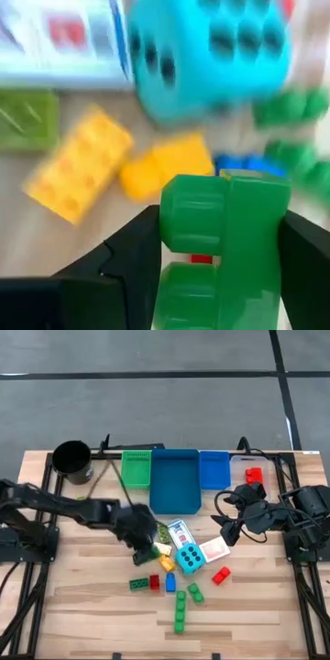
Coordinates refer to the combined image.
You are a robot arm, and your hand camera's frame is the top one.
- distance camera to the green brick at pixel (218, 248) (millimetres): 90
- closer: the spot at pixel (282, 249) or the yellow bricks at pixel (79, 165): spot at pixel (282, 249)
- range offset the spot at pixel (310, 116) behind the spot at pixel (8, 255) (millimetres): 76
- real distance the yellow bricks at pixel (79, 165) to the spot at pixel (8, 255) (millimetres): 64
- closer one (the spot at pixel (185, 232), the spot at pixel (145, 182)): spot at pixel (185, 232)
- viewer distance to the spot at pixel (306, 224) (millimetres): 84
